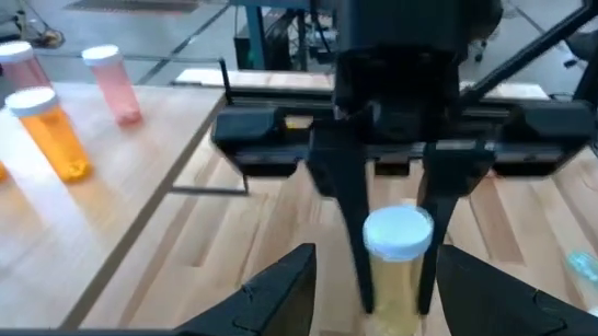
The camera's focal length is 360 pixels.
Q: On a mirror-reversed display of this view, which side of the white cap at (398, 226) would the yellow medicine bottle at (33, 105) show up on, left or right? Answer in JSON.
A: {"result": "right"}
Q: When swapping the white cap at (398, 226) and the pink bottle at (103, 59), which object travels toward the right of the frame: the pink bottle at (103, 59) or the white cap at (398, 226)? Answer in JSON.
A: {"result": "the pink bottle"}
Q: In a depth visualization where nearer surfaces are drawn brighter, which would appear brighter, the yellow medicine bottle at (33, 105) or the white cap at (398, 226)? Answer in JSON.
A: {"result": "the white cap"}
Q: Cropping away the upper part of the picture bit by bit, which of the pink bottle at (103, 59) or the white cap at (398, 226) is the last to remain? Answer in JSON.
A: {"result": "the white cap"}
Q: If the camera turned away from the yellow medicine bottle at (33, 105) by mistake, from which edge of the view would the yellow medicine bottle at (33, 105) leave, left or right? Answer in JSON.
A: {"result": "left"}
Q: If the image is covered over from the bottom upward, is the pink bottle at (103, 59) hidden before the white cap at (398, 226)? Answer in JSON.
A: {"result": "no"}
